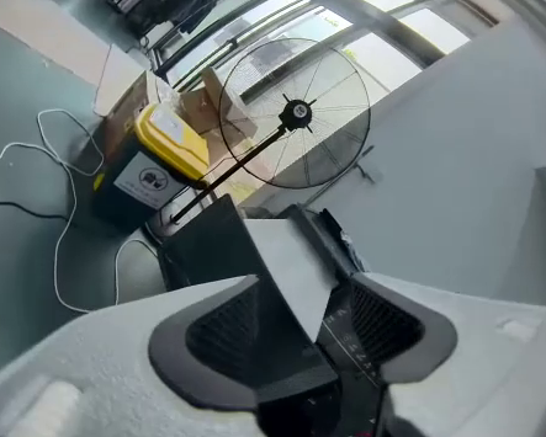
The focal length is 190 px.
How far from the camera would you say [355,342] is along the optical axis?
338 millimetres

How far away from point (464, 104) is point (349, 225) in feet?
4.155

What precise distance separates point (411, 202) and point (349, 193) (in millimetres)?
392

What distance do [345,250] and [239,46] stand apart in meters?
2.711

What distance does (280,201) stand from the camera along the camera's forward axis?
1.163m

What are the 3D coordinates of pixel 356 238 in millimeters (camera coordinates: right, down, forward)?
(493, 131, 1047)

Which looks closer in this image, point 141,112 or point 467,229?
point 141,112

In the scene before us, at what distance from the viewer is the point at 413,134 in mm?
896

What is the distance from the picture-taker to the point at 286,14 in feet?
5.249

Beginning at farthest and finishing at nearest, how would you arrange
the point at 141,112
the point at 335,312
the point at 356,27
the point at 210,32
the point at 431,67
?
the point at 210,32 > the point at 356,27 > the point at 431,67 > the point at 141,112 > the point at 335,312

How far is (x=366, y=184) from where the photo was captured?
1.017 meters

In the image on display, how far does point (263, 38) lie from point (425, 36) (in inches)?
81.26

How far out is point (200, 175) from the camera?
2.634ft

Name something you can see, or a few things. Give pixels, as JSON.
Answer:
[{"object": "white drawer", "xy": [289, 272]}]

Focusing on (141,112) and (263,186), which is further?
(263,186)

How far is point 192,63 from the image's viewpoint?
214.3 cm

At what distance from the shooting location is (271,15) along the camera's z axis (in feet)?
5.475

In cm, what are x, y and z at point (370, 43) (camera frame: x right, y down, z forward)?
(101.0, -191.8, 130.1)
